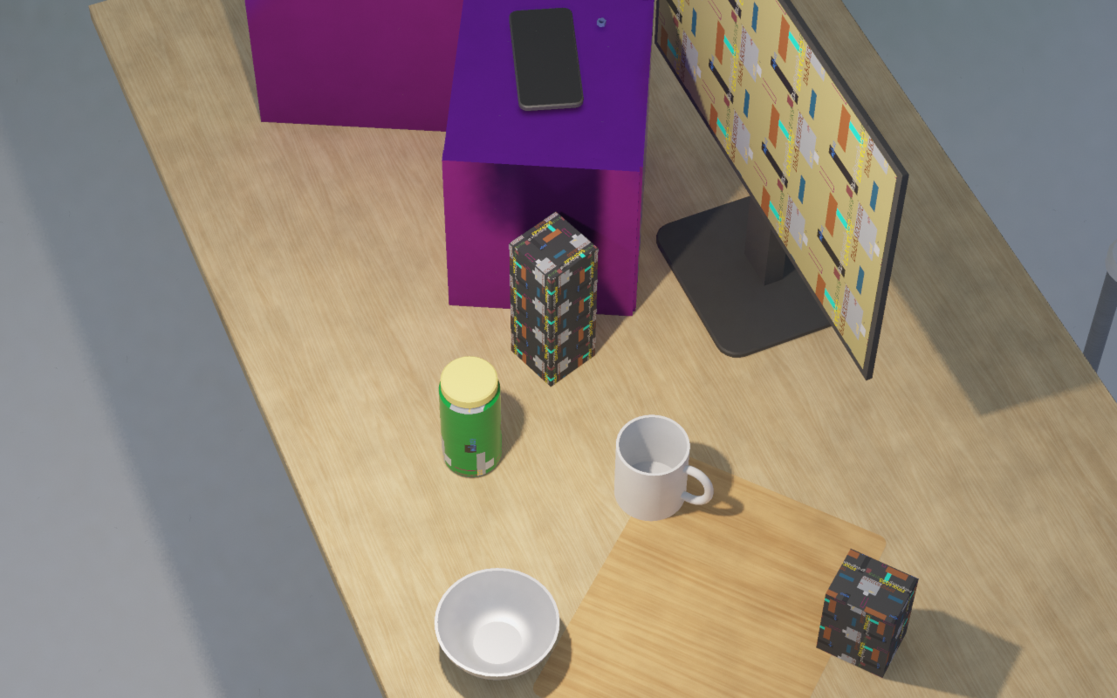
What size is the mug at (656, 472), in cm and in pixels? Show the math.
Physical size ≈ 11.6 cm
Edges: (636, 418), (672, 514)
Size in the image = √((672 - 636)² + (514 - 418)²) = 103 px
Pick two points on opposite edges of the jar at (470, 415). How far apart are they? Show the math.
Physical size ≈ 6.7 cm
Edges: (440, 416), (500, 415)
Size in the image = √((500 - 440)² + (416 - 415)²) = 60 px
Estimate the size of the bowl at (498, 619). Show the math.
Physical size ≈ 12.7 cm
Edges: (455, 664), (537, 581)
Size in the image = √((537 - 455)² + (664 - 581)²) = 117 px
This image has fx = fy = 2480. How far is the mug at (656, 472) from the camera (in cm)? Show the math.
Distance from the camera = focal length × physical size / size in the image = 2480 × 11.6 / 103 = 279.3 cm
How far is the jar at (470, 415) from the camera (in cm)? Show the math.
Distance from the camera = focal length × physical size / size in the image = 2480 × 6.7 / 60 = 276.9 cm
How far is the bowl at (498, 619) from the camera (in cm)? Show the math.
Distance from the camera = focal length × physical size / size in the image = 2480 × 12.7 / 117 = 269.2 cm
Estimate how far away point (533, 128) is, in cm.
283.0
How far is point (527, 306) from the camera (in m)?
2.87
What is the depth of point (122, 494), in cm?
382.9
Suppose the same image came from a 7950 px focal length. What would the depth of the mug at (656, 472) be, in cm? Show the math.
Distance from the camera = focal length × physical size / size in the image = 7950 × 11.6 / 103 = 895.3 cm
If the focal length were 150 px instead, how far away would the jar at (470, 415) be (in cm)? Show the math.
Distance from the camera = focal length × physical size / size in the image = 150 × 6.7 / 60 = 16.8 cm
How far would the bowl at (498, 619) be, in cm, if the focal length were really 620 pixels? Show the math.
Distance from the camera = focal length × physical size / size in the image = 620 × 12.7 / 117 = 67.3 cm
